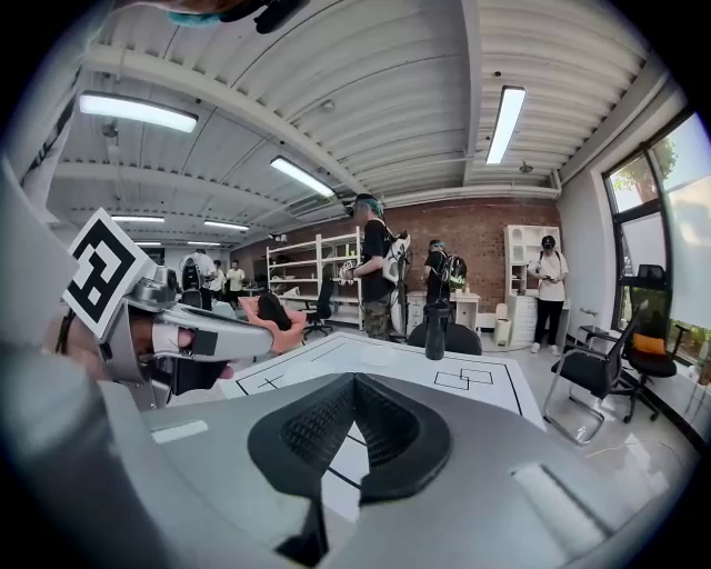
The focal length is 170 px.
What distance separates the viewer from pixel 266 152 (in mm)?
1819

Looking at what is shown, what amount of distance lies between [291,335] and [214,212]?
4133 millimetres

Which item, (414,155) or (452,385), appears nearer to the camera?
(452,385)

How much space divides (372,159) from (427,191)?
1.104 m

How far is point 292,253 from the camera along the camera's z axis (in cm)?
457.8

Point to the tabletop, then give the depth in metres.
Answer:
[468,382], 0.382 metres

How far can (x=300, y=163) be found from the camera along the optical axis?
2182 mm

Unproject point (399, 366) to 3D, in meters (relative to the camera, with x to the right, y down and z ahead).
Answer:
(0.142, 0.253, 0.517)

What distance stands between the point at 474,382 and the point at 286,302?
14.325 ft

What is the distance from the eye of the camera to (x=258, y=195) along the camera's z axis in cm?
301.0

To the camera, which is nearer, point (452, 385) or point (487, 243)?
point (452, 385)

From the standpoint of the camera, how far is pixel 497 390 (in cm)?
32.1

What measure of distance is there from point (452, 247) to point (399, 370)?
3.054 meters

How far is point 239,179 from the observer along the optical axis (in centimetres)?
232.5

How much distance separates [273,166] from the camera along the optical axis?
66.59 inches

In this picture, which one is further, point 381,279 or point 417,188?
point 417,188

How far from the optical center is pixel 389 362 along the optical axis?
21.50 inches

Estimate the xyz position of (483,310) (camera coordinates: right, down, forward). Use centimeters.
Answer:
(233.2, 39.0, 263.8)
